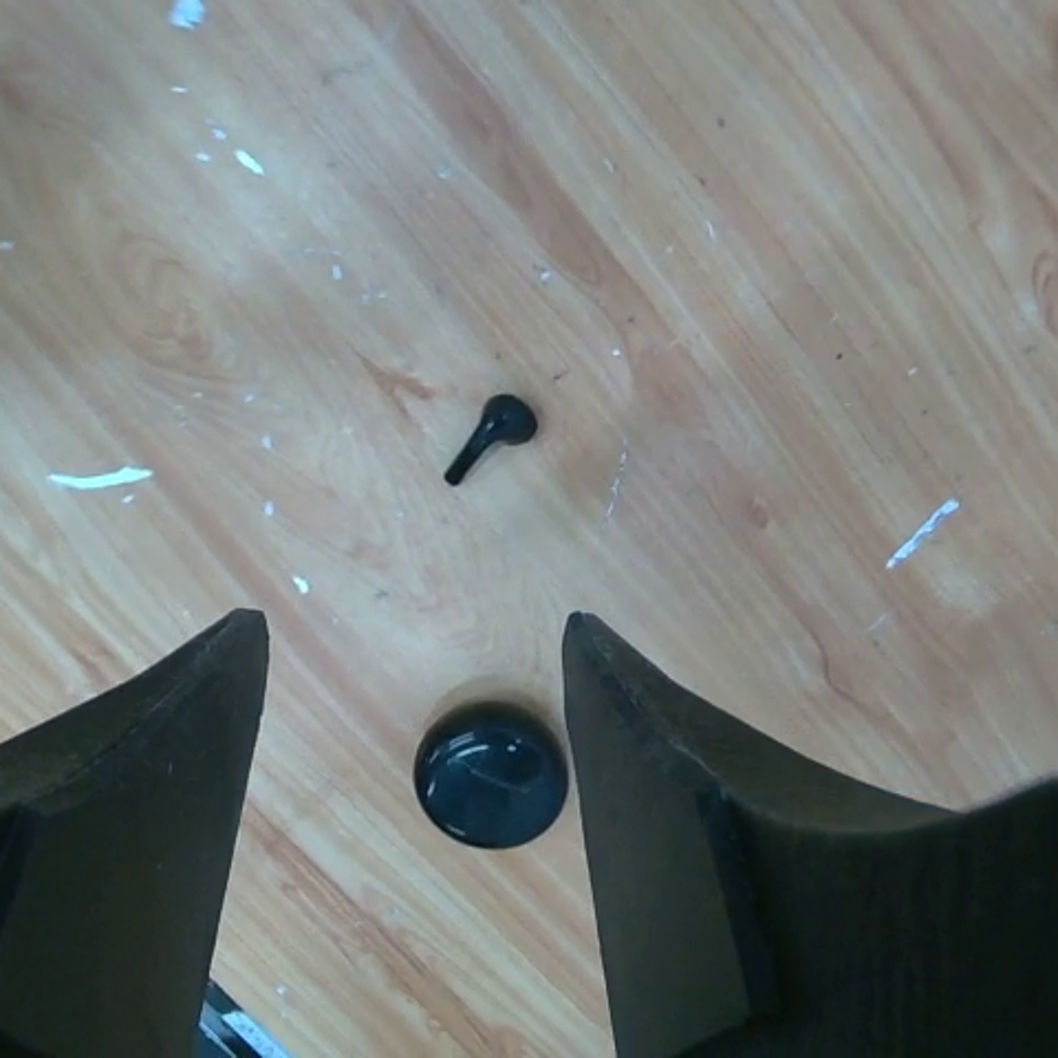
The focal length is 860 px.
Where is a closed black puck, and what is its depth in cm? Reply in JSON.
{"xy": [494, 776], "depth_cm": 26.4}
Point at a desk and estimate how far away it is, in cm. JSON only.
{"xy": [810, 289], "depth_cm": 23.3}
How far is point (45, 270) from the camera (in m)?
0.253
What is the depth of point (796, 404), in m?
0.242
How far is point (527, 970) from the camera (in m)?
0.308
